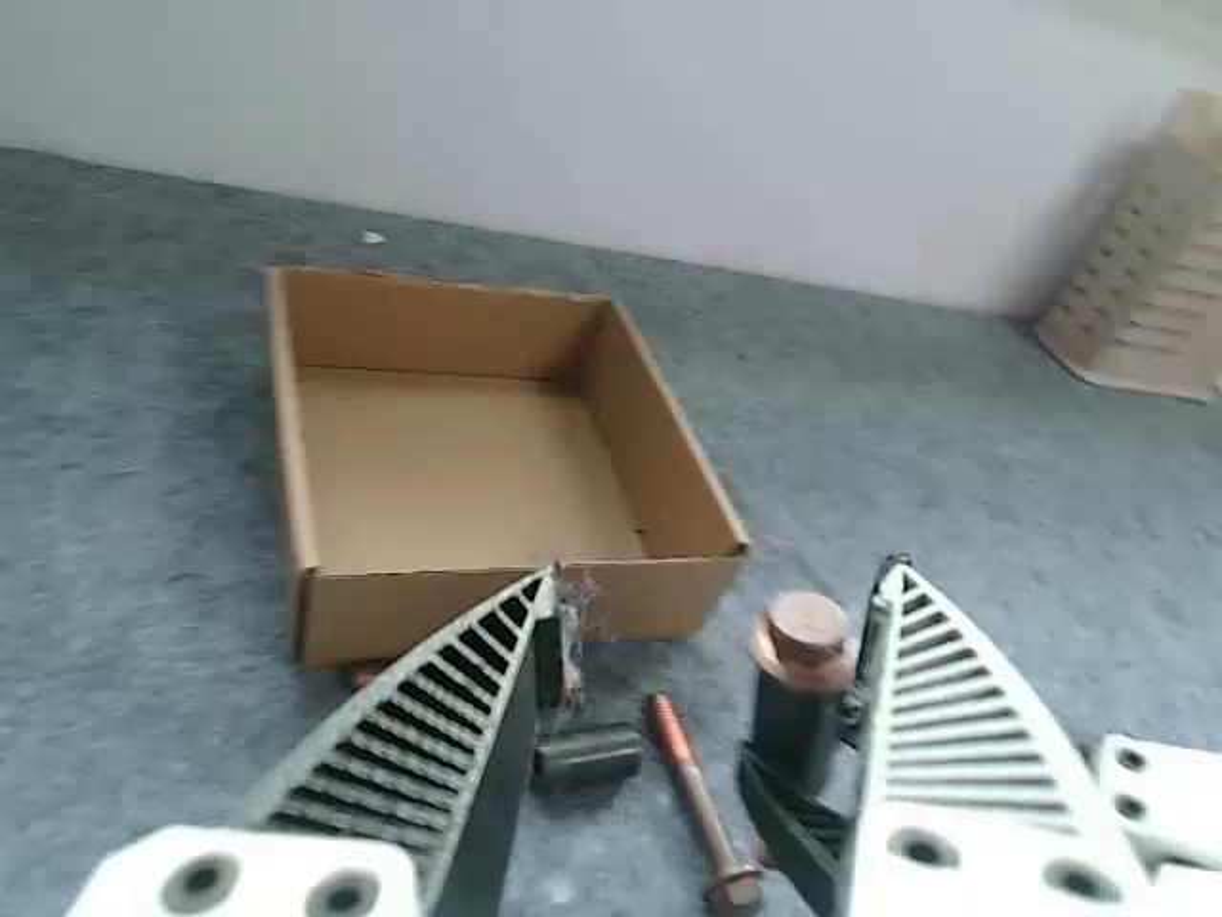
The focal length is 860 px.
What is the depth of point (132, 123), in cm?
42.5
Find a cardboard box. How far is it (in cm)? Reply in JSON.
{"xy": [482, 434], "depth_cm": 38.0}
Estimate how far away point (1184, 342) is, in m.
0.61
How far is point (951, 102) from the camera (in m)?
0.52
